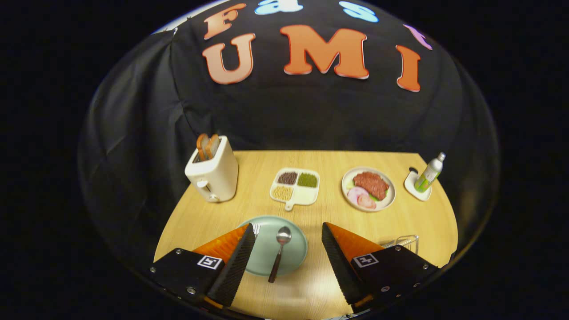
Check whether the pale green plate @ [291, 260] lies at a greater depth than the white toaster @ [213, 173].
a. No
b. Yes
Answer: a. No
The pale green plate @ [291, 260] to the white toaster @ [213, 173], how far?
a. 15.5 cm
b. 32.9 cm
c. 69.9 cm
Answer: b. 32.9 cm
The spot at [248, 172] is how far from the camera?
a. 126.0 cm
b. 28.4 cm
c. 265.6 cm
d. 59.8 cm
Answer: d. 59.8 cm
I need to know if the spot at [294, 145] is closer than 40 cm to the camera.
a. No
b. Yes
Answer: a. No
